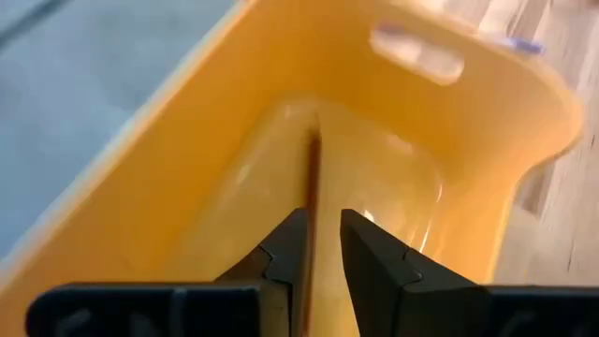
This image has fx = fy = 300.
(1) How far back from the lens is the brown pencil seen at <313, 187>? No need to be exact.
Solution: Maybe 0.17 m.
